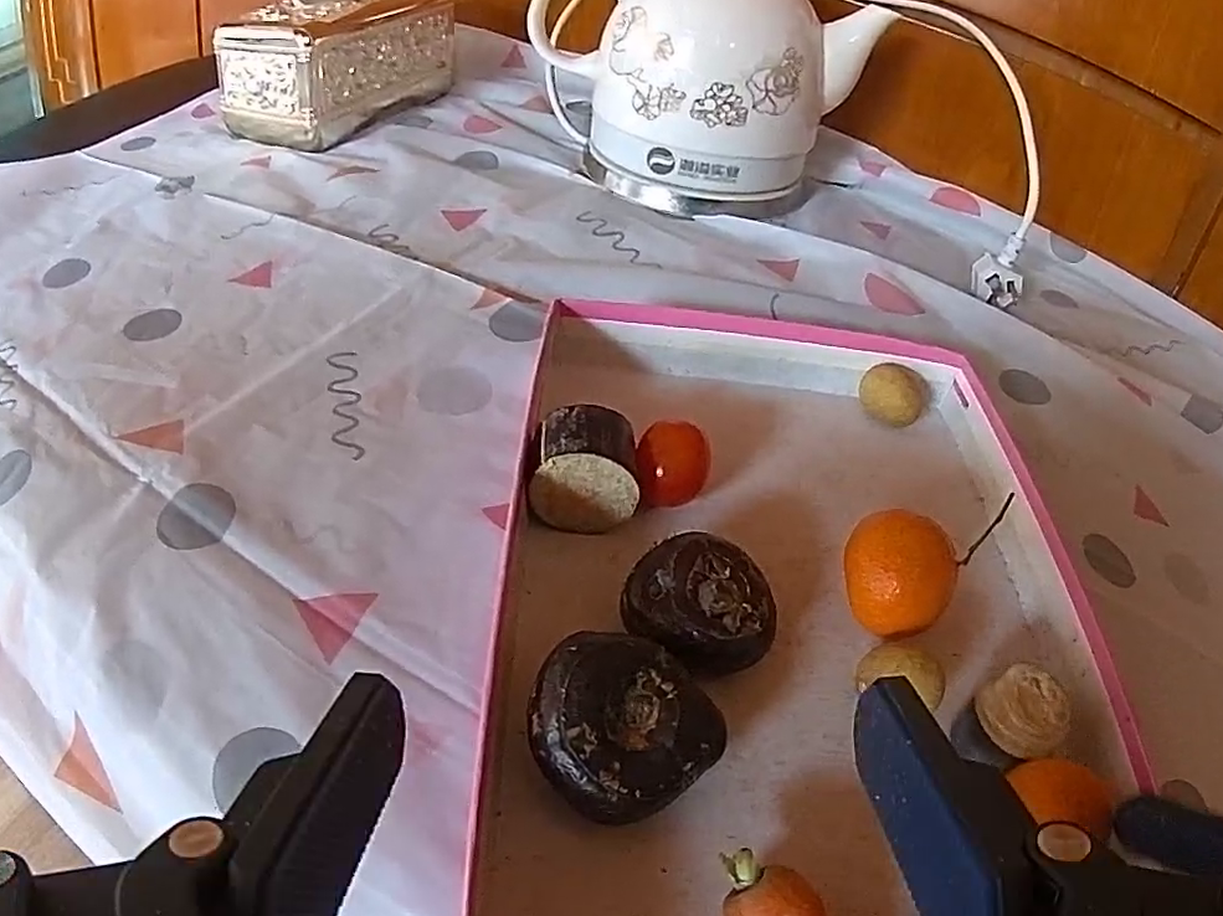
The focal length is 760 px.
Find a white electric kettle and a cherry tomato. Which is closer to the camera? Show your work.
White electric kettle: pixel (709, 75), depth ≈ 38.7 cm
Cherry tomato: pixel (674, 463), depth ≈ 24.8 cm
Compare the depths: 24.8 < 38.7
Closer to the camera: cherry tomato
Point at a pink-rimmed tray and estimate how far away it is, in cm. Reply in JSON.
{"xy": [510, 608], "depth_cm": 20.4}
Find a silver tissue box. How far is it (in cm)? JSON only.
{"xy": [337, 62], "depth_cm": 44.3}
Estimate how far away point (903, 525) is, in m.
0.22
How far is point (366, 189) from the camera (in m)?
0.43
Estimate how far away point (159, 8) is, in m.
0.78
